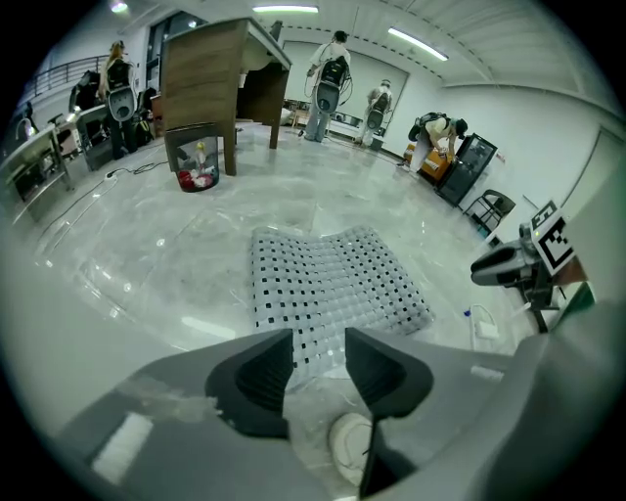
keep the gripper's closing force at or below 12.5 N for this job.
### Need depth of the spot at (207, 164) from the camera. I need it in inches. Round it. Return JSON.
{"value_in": 19}

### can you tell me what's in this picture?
a fisheye view from a gripper shows a grey woven-looking mat on a shiny floor, with a wooden desk, a bin and several people wearing backpacks in a bright room.

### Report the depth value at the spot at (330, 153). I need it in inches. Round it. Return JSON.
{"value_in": 57}

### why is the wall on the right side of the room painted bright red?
it isn't red, the wall on the right is white.

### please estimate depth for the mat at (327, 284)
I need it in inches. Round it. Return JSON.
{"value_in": 14}

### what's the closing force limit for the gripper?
the closing force limit is 12.5 N.

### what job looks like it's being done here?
probably handling or laying out a floor mat

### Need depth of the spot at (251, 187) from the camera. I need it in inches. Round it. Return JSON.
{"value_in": 24}

